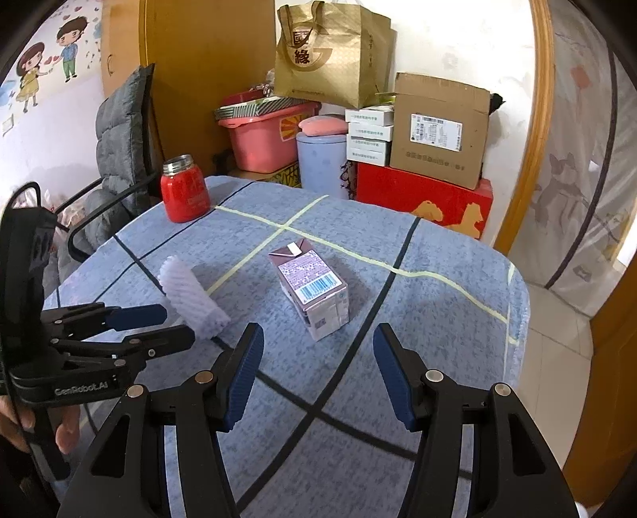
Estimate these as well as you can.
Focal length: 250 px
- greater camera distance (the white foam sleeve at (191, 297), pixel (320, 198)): Pixel (320, 198).
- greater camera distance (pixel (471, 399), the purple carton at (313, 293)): The purple carton at (313, 293).
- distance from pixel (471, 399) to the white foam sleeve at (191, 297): 8.2 inches.
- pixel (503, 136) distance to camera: 18.8 inches.
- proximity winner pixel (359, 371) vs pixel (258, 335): Pixel (258, 335).
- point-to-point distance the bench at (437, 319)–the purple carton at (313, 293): 4.7 inches.
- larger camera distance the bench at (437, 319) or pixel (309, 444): The bench at (437, 319).
